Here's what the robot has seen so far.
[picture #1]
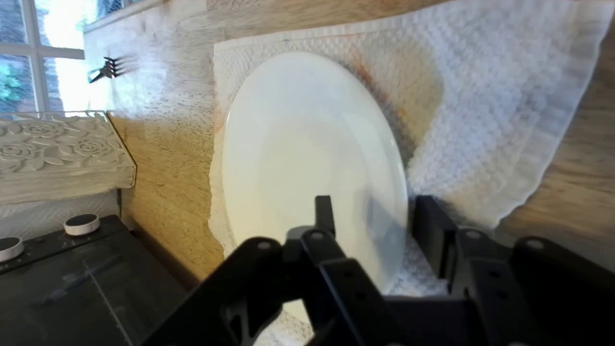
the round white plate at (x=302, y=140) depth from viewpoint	21.9 centimeters
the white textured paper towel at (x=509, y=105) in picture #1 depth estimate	14.6 centimeters
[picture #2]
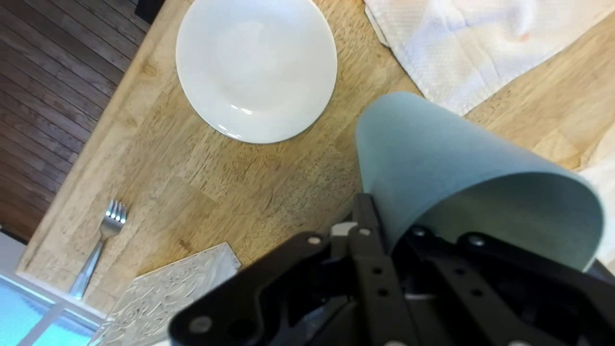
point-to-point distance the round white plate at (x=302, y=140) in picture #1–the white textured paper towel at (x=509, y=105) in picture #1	11.4 centimeters
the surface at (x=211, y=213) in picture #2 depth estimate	47.1 centimeters
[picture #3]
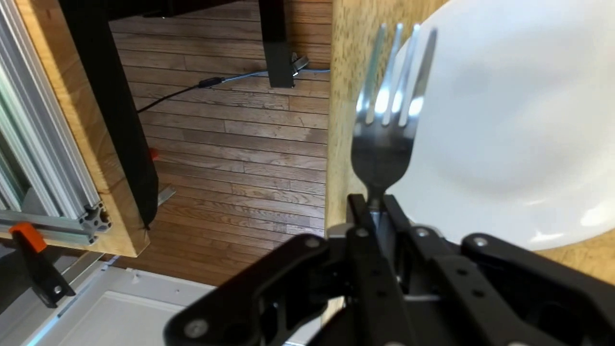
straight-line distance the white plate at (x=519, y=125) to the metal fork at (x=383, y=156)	10.7 centimeters
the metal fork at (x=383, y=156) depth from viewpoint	16.8 centimeters
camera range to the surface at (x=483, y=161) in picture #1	15.5 centimeters
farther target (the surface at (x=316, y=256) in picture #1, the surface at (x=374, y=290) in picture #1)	the surface at (x=316, y=256) in picture #1
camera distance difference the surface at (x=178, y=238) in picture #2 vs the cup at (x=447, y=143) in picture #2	34.8 centimeters
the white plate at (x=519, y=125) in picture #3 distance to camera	21.6 centimeters
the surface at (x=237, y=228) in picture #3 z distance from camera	169.8 centimeters
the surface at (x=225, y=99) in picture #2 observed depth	41.0 centimeters
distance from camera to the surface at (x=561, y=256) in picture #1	11.2 centimeters
